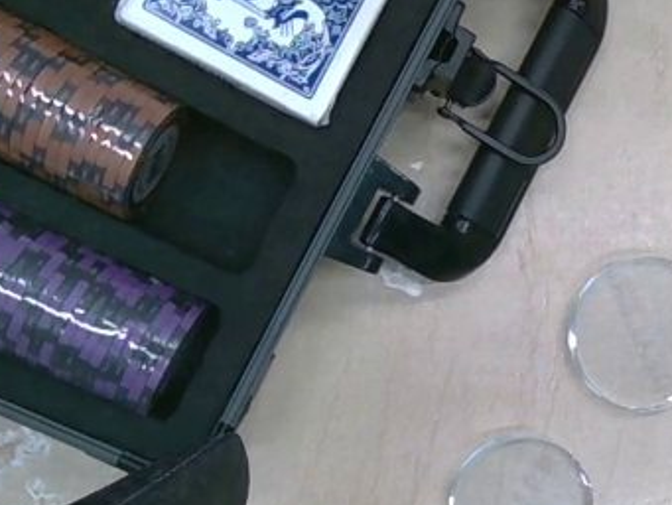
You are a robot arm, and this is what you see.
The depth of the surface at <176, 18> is twenty-eight centimetres.
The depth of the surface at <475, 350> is thirty-three centimetres.
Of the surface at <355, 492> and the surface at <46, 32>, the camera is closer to the surface at <46, 32>.
